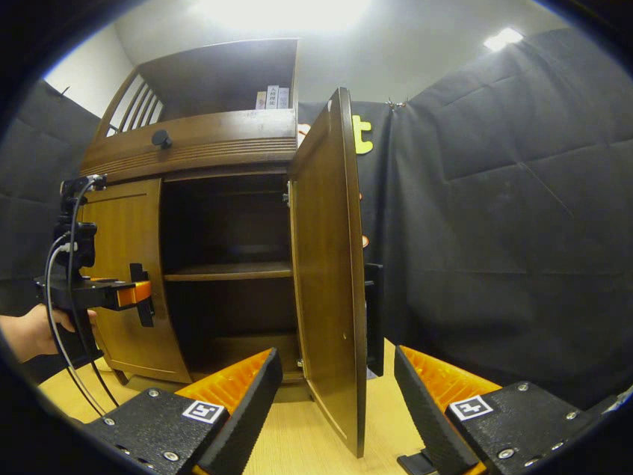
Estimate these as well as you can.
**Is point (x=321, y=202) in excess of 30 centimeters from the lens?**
no

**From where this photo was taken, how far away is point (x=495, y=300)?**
57.3 centimeters

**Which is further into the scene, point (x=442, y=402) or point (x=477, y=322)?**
point (x=477, y=322)

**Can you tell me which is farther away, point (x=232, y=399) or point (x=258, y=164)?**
point (x=258, y=164)

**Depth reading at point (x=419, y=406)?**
7.7 centimeters

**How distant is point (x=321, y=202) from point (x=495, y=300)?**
68.5 centimeters

